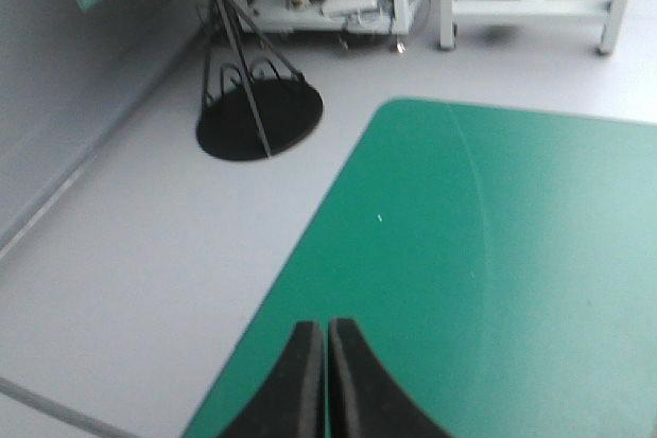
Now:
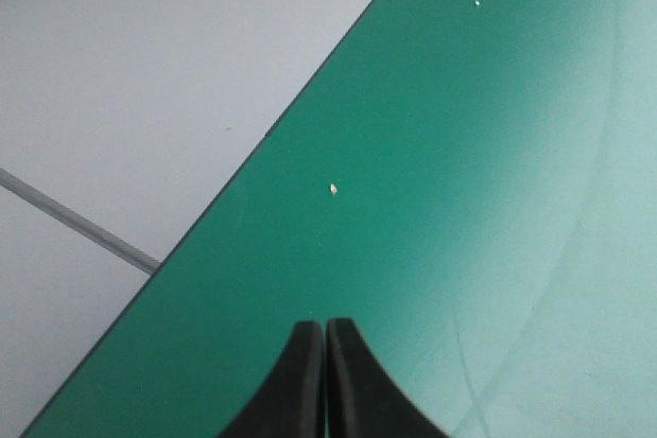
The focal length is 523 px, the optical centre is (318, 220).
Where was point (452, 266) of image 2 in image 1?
hidden
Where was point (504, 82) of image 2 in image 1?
[407, 275]
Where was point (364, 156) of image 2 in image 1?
hidden
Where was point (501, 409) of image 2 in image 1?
out of view
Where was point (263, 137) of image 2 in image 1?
[235, 353]
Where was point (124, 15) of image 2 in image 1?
[129, 280]
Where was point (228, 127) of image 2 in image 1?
[209, 351]
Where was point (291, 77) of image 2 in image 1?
[252, 302]
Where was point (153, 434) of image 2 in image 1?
out of view
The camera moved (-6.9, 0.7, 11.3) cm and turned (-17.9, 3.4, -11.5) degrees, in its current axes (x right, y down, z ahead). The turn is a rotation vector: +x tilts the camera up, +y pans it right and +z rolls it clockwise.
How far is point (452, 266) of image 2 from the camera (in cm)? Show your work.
In image 1: hidden, so can't triangulate
Estimated depth ≈ 30.0 cm
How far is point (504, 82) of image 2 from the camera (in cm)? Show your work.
In image 1: (407, 275)
Lens distortion: small
With the camera's turn undone = (407, 275) rotated by (17.9, -3.4, 11.5) degrees = (380, 125)
Shift in x = 380 − 504 = -124 px
Pixels from centre = 380 − 318 = 62 px
Depth = (focal length × move right − pixels from centre × move ahead) / shift = (523 × (-6.9) − 62 × 11.3) / (-124) = (-3608.7 − 700.6) / (-124) = -4309.3 / (-124) = 34.8 cm
